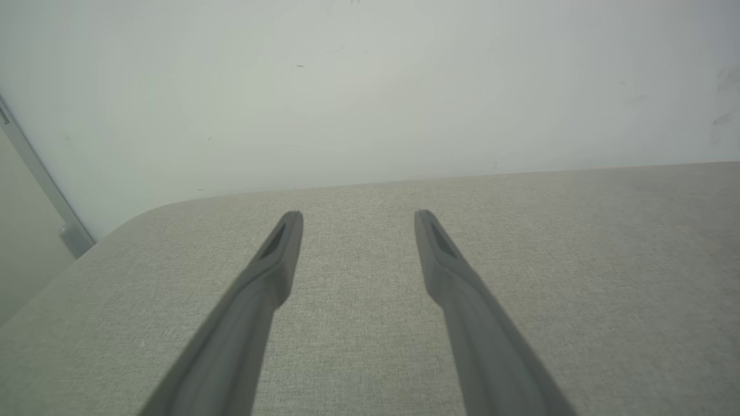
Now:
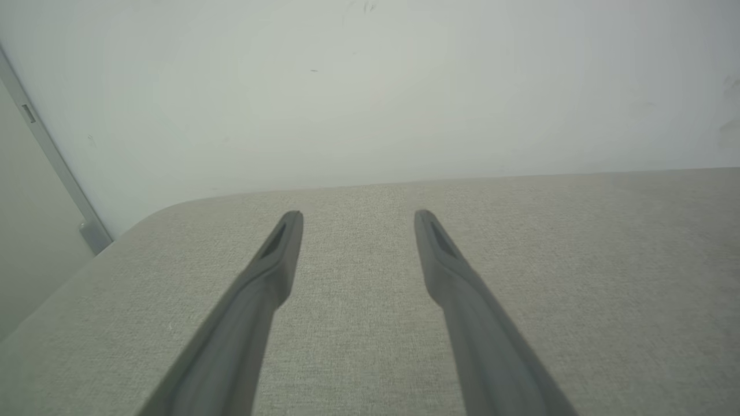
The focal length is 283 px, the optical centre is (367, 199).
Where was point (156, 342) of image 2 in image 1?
[127, 361]
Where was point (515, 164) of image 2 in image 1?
[508, 161]
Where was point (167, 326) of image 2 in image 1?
[140, 342]
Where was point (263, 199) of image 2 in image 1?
[248, 201]
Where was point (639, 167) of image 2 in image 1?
[633, 162]
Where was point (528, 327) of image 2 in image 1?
[525, 338]
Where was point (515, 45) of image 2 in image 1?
[508, 38]
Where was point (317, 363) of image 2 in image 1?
[298, 382]
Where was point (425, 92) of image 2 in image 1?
[415, 88]
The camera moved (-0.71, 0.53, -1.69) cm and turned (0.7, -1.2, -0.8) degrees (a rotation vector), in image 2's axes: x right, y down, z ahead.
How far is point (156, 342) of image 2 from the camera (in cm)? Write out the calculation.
In image 1: (127, 361)
Lens distortion: too large to triangulate
Depth ≈ 22.4 cm
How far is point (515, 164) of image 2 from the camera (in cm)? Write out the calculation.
In image 1: (508, 161)
Lens distortion: small
Corrected for the turn = (508, 161) rotated by (-0.7, 1.2, 0.8) degrees = (516, 166)
Parallax in y = 166 − 164 = 2 px, too small to triangulate
Depth ≈ 59.9 cm
